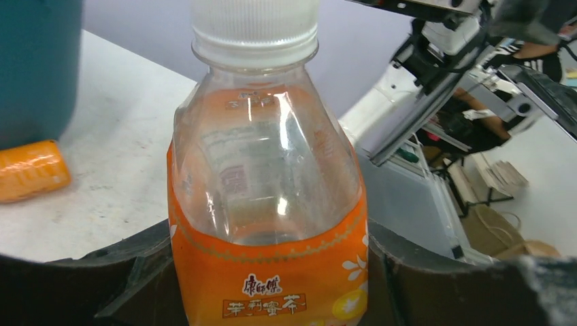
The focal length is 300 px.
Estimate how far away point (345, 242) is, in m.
0.079
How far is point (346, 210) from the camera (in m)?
0.084
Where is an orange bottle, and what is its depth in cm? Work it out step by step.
Location: (30, 170)
Endpoints: (24, 145), (36, 195)
Apparent size = sqrt((36 - 24)^2 + (195 - 145)^2) = 51 px
Physical size ≈ 6.4 cm
Depth = focal length * physical size / apparent size = 300 * 6.4 / 51 = 37.6 cm
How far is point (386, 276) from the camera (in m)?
0.071
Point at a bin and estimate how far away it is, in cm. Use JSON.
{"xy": [35, 68], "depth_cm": 32.0}
